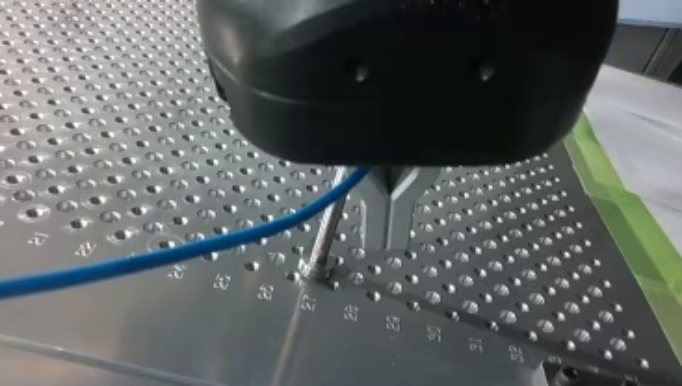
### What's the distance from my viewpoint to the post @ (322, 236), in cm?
I'd estimate 26.2 cm.

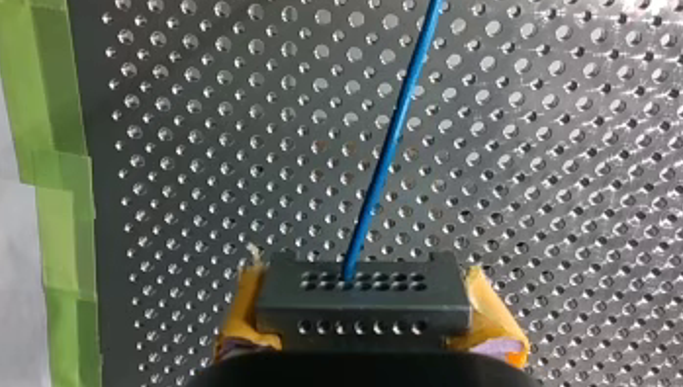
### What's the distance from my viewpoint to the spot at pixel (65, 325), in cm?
I'd estimate 45.3 cm.

